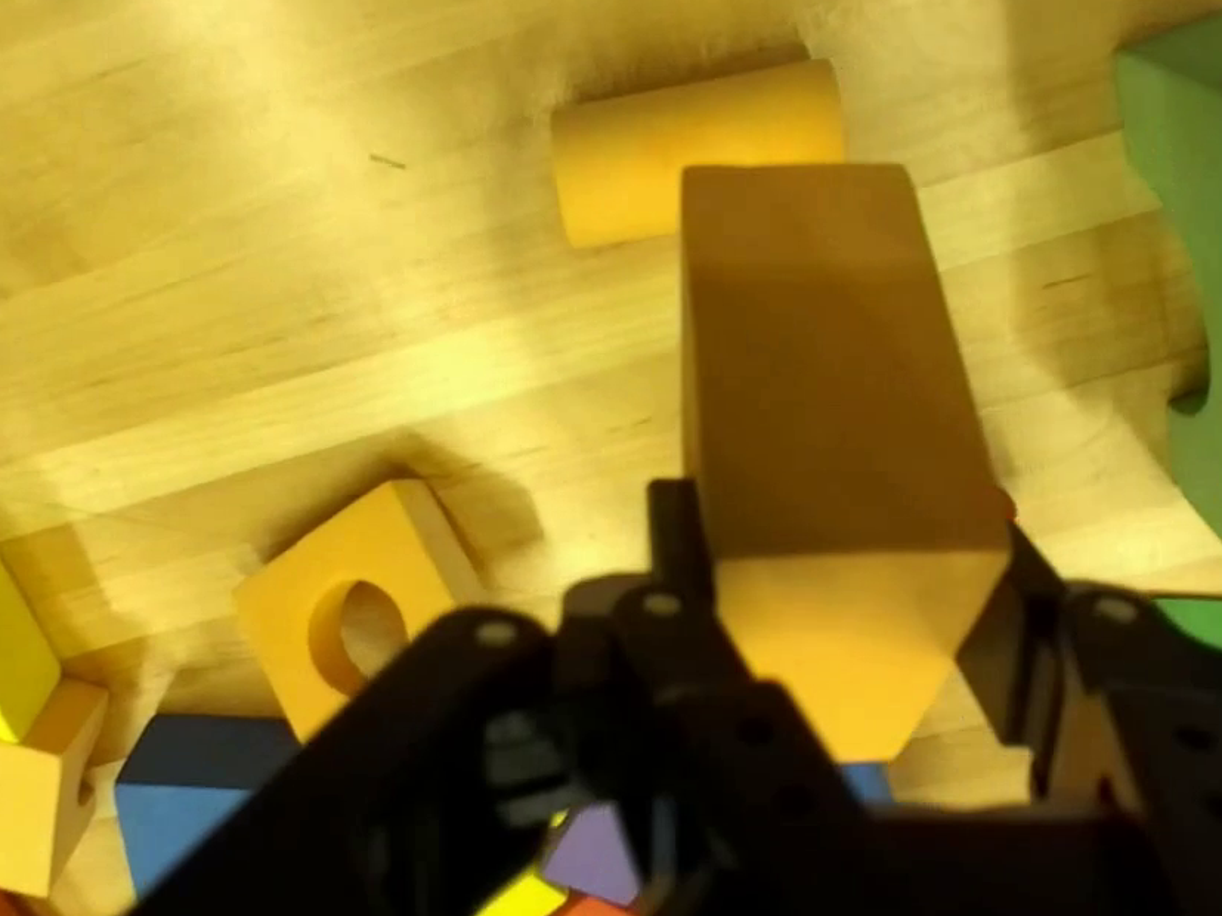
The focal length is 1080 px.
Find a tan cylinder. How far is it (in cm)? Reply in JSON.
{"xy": [642, 155], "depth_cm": 27.7}
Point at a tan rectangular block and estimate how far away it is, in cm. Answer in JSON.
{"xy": [829, 371], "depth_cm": 14.6}
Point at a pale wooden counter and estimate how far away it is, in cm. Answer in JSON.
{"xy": [244, 334], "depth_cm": 34.2}
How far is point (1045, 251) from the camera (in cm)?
32.5
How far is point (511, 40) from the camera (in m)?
0.300
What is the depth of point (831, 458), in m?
0.139
